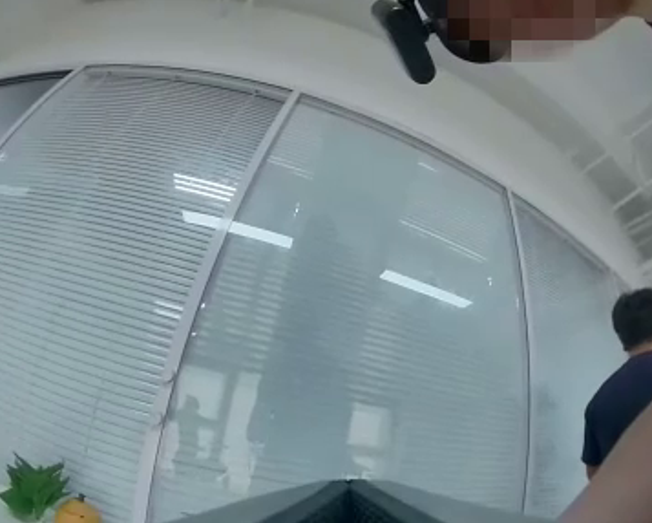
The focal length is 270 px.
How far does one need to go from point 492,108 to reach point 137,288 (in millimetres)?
2502

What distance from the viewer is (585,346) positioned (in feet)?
3.19

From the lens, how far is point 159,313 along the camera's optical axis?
62.5 cm

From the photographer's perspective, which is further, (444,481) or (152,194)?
(152,194)

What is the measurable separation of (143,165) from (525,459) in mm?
1612

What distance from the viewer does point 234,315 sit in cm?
66.9

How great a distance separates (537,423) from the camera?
2.293ft

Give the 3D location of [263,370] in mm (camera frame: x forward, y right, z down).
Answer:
(614, -153, 254)

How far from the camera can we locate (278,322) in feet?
2.25

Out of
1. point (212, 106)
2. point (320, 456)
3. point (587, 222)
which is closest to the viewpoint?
point (320, 456)

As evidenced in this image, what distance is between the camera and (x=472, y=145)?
1.47 m

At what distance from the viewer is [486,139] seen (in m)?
1.58

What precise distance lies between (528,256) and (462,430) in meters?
0.90

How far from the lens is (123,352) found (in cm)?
55.5

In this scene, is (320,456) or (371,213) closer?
(320,456)

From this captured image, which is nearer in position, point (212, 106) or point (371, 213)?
point (371, 213)

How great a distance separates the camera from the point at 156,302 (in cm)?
63.7

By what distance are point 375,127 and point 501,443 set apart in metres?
1.37

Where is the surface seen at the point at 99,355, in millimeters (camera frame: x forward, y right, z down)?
(536, -550, 190)

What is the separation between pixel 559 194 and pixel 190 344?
2292 millimetres

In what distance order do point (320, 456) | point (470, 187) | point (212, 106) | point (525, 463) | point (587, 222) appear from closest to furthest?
point (320, 456) → point (525, 463) → point (212, 106) → point (470, 187) → point (587, 222)

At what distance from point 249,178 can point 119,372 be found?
674 mm

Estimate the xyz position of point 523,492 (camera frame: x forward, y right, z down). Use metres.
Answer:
(0.557, 0.657, 0.713)
